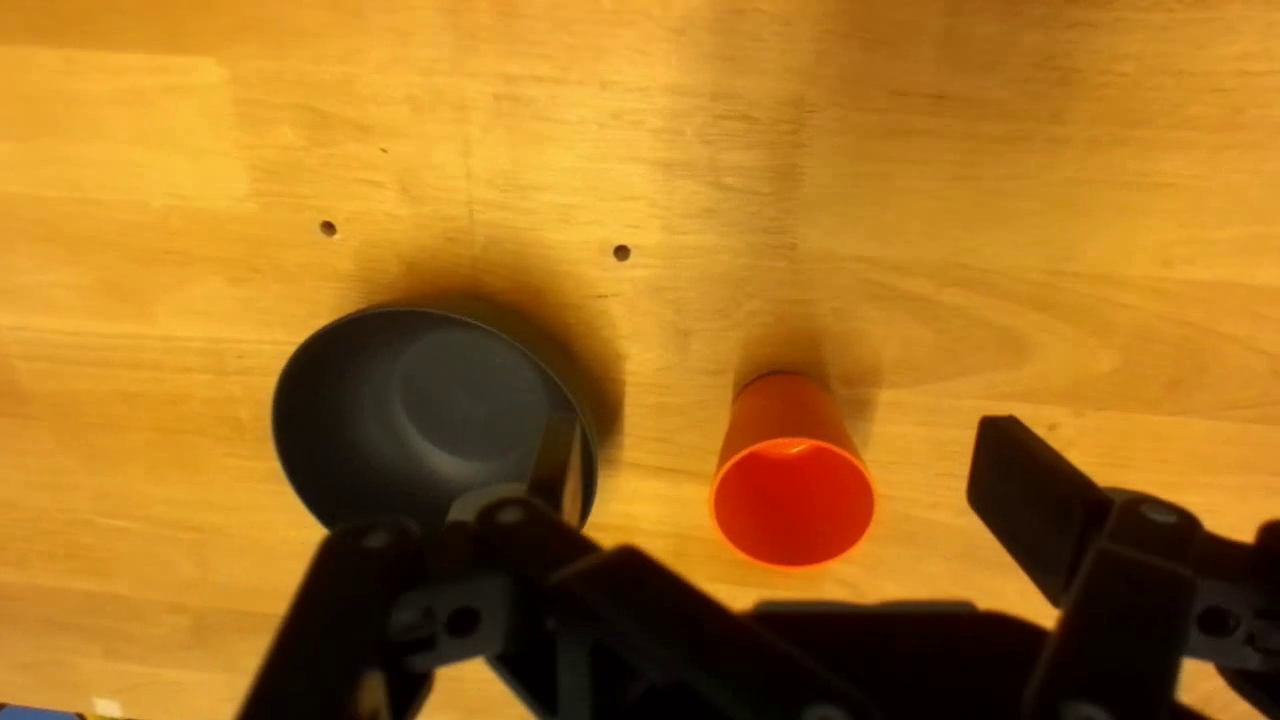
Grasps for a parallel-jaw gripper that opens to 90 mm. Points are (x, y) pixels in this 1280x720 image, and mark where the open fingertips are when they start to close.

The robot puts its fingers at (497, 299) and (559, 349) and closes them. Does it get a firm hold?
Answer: No

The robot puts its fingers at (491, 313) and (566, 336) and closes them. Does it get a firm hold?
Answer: No

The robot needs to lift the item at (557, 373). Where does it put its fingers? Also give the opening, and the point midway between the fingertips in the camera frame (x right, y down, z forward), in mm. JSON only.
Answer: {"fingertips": [[520, 354], [562, 313]], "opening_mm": 34, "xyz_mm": [-52, -15, 372]}

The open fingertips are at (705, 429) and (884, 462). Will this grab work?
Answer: Yes

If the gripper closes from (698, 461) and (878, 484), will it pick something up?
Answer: Yes

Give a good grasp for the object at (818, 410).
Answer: [[699, 478], [881, 465]]

